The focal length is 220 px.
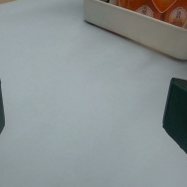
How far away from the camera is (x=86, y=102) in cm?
25.6

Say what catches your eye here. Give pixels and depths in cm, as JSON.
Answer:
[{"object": "bin", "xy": [138, 27], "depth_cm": 35.9}]

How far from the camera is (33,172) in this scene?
0.584 ft

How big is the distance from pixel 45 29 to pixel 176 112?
33.5 cm

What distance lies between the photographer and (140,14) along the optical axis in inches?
13.62

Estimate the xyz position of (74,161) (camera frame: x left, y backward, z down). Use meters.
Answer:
(0.018, -0.193, 0.062)

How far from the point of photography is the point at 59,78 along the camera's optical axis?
0.283 metres

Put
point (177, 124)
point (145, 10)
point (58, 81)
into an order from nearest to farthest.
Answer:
1. point (177, 124)
2. point (58, 81)
3. point (145, 10)

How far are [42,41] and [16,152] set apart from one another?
213 millimetres

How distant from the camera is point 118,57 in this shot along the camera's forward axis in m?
0.345

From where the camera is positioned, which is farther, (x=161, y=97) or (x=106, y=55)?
(x=106, y=55)

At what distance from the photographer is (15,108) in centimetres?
23.0

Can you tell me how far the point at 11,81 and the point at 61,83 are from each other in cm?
6.3

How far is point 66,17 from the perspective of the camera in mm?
437

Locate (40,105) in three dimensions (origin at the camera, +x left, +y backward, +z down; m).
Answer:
(0.061, -0.240, 0.013)

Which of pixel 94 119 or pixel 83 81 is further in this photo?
pixel 83 81

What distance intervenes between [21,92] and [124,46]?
0.200 m

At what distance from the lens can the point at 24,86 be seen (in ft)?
0.848
